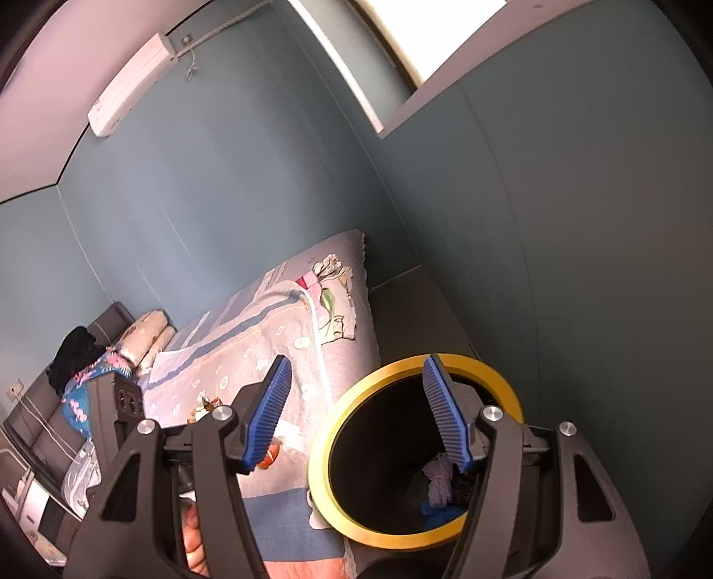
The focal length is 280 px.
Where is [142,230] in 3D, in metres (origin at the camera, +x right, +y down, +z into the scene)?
(-1.768, -0.479, 1.694)

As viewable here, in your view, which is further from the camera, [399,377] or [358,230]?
[358,230]

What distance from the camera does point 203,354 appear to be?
1012 mm

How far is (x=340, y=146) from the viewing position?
1541 millimetres

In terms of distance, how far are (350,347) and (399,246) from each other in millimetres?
1266

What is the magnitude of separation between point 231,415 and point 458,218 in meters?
0.49

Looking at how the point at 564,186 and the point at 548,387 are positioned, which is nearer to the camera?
the point at 564,186

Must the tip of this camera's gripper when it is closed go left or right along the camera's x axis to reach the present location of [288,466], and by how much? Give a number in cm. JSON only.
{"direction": "left", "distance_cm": 12.1}

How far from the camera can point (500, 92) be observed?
15.1cm

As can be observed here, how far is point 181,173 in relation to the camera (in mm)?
1534

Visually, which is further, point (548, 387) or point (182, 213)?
point (182, 213)

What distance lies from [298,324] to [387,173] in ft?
2.83

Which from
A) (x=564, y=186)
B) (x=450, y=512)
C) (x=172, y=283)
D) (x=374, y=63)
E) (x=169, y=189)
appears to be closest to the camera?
(x=564, y=186)

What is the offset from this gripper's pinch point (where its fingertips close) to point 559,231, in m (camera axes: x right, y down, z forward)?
(0.167, -0.085, 0.051)

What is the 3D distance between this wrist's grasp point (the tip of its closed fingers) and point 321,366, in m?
0.51

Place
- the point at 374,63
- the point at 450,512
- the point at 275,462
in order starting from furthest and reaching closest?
the point at 374,63 > the point at 275,462 > the point at 450,512

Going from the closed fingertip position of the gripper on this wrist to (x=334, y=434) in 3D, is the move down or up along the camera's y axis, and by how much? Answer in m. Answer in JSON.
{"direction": "down", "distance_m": 0.171}

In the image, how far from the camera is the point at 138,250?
1.76 meters

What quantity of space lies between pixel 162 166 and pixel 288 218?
1099 millimetres

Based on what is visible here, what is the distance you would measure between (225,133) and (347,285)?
139.5 centimetres

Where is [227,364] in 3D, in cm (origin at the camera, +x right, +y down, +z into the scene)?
(-44.4, 25.7, 83.8)

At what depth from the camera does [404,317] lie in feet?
4.89

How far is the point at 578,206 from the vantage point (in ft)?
0.46

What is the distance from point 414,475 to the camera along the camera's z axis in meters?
0.45

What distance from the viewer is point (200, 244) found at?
1.78 m

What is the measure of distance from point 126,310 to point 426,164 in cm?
292.8

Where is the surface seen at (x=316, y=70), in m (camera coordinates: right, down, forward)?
(-0.264, -1.381, 1.302)
